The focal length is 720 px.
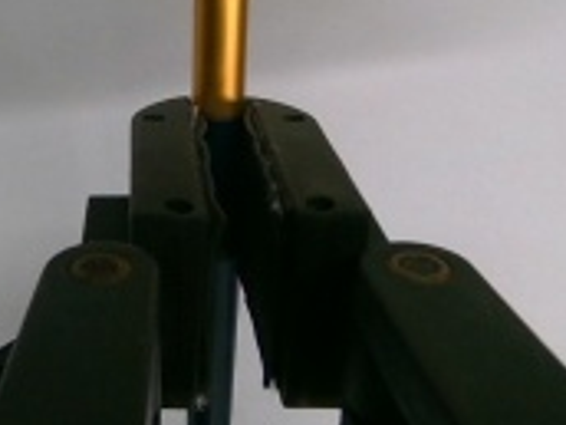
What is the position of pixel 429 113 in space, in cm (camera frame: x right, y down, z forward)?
(3.6, -2.5, 18.6)

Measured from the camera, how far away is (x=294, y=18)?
0.547 feet

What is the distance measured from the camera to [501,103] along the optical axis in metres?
0.194

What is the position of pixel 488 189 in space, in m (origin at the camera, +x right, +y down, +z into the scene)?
(0.052, -0.006, 0.197)

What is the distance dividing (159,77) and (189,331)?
88 millimetres

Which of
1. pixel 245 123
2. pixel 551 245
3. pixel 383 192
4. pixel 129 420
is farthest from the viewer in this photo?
pixel 551 245

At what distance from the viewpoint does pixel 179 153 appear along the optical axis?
0.094 meters

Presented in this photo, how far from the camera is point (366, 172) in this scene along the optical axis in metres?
0.181

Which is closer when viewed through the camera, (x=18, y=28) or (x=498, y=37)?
(x=18, y=28)

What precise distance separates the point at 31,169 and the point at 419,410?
0.354 feet

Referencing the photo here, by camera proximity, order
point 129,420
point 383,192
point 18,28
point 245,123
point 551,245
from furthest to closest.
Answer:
point 551,245, point 383,192, point 18,28, point 245,123, point 129,420

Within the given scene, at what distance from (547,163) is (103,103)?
12.1cm

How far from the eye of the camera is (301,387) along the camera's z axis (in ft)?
0.292

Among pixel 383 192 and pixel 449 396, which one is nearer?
pixel 449 396

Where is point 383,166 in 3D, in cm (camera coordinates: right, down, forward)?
(2.4, -1.2, 18.3)

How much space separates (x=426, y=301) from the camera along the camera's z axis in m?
0.074

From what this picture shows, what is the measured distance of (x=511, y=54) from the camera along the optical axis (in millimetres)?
193

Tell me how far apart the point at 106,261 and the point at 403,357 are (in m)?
0.030

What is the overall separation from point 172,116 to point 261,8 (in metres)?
0.068

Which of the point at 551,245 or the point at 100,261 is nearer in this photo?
the point at 100,261

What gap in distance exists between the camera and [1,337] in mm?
150

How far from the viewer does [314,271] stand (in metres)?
0.083

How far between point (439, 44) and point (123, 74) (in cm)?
8.1
